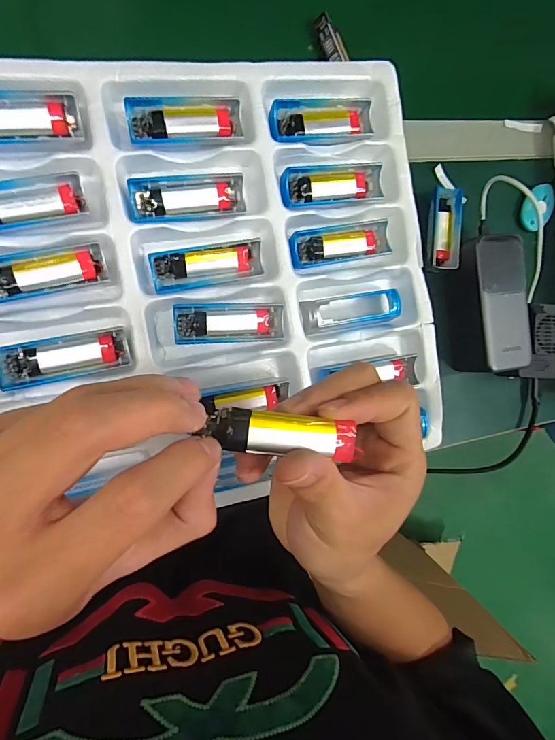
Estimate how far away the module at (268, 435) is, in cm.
17.2
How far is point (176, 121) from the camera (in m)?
0.28
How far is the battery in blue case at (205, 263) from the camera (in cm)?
29.1
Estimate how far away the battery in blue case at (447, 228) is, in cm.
40.5
